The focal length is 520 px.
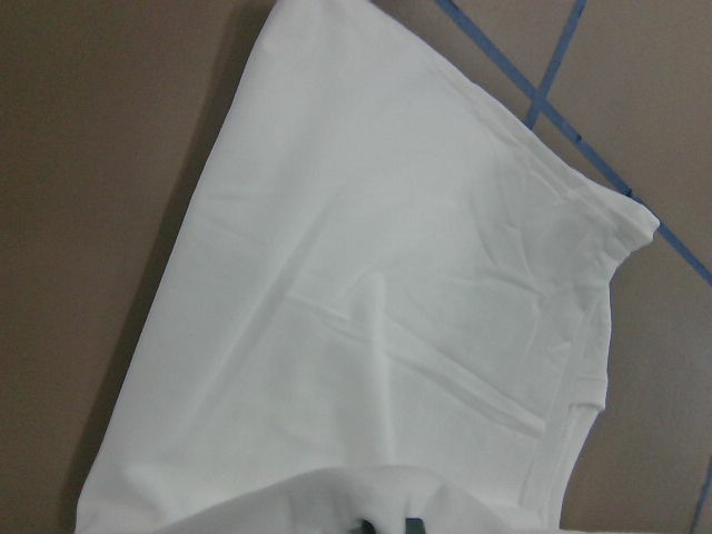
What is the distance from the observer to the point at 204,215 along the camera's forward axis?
264 mm

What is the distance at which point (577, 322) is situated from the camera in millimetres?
405

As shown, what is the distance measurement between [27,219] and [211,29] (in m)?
0.128

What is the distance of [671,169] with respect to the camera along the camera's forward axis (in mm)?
451

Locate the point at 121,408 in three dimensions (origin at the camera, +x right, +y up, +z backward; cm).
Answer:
(-11.4, -6.7, -25.0)

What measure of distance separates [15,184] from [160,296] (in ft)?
0.261

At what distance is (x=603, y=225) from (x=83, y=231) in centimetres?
36.6

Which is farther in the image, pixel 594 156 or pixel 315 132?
pixel 594 156

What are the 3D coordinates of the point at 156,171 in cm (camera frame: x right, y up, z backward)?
(-9.8, 4.8, -25.5)

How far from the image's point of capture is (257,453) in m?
0.283

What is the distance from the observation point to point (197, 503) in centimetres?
26.7

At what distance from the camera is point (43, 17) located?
22.7 centimetres

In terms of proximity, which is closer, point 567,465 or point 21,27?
point 21,27

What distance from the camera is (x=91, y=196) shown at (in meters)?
0.241

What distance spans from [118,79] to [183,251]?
0.283 ft

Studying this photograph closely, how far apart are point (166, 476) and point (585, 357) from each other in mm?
318

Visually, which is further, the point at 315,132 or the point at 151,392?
the point at 315,132

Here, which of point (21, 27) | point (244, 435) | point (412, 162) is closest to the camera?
point (21, 27)

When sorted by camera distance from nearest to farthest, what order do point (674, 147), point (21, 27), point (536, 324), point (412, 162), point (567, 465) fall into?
point (21, 27)
point (412, 162)
point (536, 324)
point (567, 465)
point (674, 147)

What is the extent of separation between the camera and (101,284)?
24.6cm

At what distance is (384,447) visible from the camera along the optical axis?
31.8 centimetres

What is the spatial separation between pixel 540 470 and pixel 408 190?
239 millimetres

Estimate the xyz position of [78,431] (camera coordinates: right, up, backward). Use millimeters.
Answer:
(-132, -76, -244)
